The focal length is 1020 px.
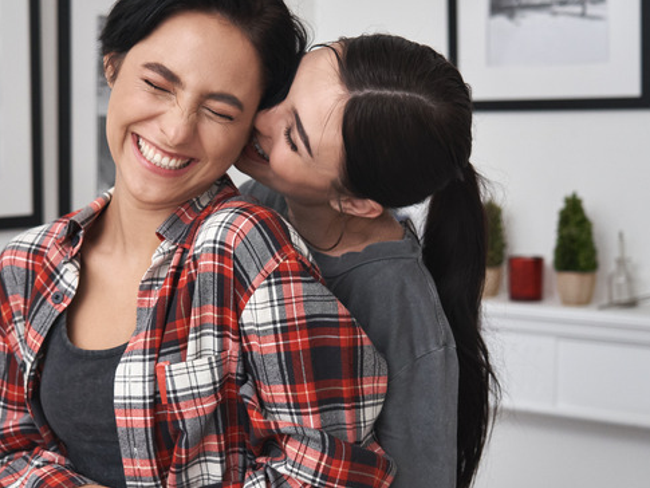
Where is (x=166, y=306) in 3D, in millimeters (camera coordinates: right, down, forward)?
(-192, 76, 1229)

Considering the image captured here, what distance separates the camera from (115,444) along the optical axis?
1298 millimetres

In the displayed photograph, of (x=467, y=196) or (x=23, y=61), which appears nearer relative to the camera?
(x=467, y=196)

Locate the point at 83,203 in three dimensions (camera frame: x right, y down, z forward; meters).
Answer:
(-0.73, -0.12, 3.03)

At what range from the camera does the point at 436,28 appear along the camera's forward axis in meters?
3.44

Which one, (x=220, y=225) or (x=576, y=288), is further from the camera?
(x=576, y=288)

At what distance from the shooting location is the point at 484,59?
331 centimetres

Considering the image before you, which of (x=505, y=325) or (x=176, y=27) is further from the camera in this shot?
(x=505, y=325)

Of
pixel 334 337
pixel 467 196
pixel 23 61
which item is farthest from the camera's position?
pixel 23 61

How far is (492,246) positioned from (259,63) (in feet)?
6.52

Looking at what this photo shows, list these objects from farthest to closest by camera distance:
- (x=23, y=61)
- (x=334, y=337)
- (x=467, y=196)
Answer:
(x=23, y=61)
(x=467, y=196)
(x=334, y=337)

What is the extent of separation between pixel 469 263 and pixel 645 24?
1.86 meters

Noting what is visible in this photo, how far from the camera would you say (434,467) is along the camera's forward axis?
1.27 m

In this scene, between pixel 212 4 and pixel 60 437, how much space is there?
61 centimetres

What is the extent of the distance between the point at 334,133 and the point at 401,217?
0.29m

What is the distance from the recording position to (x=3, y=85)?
9.11 feet

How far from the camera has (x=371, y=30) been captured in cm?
362

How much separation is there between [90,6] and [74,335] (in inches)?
73.5

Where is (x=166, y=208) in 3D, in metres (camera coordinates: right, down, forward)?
(-0.21, -0.05, 1.32)

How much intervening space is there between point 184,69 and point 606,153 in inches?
84.6

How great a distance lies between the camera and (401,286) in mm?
1307

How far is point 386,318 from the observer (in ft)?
4.21

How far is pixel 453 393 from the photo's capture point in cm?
129
